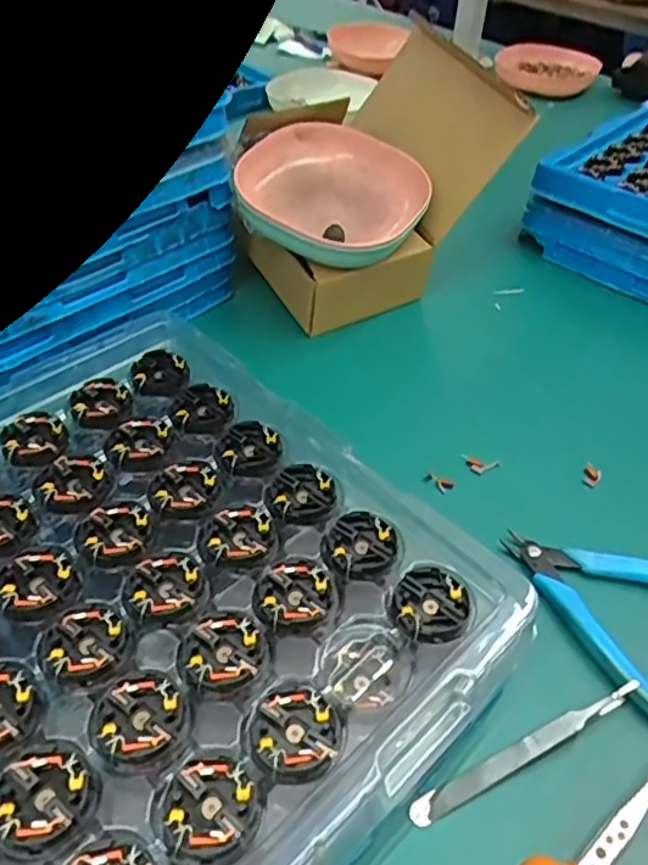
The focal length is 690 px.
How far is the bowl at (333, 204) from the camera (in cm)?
52.5
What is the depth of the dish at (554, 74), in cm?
100.2
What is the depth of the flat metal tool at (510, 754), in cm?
30.0
